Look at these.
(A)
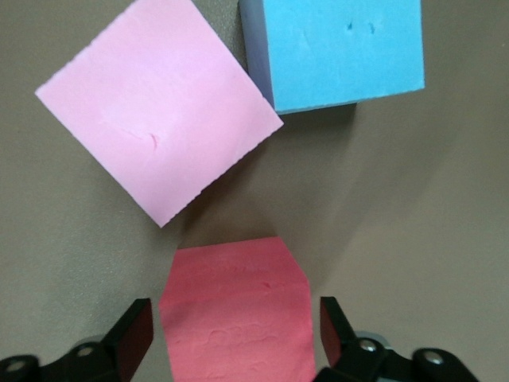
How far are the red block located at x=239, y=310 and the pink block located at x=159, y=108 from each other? 3.3 inches
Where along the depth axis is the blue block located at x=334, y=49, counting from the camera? It's 4.3 inches away.
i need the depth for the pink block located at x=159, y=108 Around 4.1 inches.
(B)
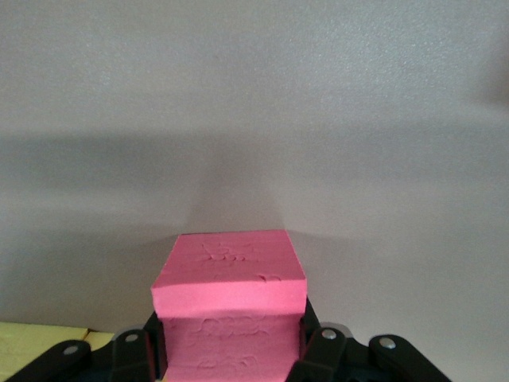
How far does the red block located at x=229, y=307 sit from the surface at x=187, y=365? My estimate is 1.3 inches.
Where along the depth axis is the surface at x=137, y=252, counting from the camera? The surface at x=137, y=252 sits about 7.0 inches away.
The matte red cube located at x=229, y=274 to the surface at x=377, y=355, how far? roughly 2.4 inches
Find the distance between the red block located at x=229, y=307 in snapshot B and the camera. It's about 4.9 inches away.
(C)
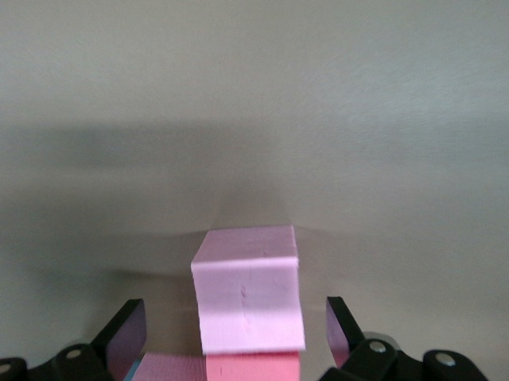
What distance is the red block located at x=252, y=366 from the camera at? 7.5 inches from the camera.
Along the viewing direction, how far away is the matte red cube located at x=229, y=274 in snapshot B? Roughly 5.0 inches.
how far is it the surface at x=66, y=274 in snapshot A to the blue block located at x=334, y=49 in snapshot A Looks like 7.0 inches.
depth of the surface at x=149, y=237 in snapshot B Its depth is about 6.9 inches.
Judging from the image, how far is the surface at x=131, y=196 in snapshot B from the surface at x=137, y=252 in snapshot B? 1.3 inches
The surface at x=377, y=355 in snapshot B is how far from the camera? Roughly 3.9 inches.
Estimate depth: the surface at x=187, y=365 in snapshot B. Maybe 5.0 inches.
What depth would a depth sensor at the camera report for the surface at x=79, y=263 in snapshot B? Its depth is about 7.1 inches.
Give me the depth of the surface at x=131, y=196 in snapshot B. Somewhere near 6.7 inches.
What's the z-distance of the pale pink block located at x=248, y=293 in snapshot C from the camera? I'd estimate 7.1 inches.
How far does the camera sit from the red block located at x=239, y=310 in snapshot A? About 4.9 inches.
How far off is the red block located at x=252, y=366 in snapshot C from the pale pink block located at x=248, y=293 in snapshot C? The distance is about 2.0 inches.
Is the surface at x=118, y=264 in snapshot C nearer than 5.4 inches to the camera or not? No
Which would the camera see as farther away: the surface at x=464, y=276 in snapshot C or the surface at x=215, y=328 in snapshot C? The surface at x=464, y=276 in snapshot C is deeper.
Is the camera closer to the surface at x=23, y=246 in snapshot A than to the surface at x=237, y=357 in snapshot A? No
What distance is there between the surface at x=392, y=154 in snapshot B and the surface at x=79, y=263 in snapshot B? Best guess: 7.4 inches.
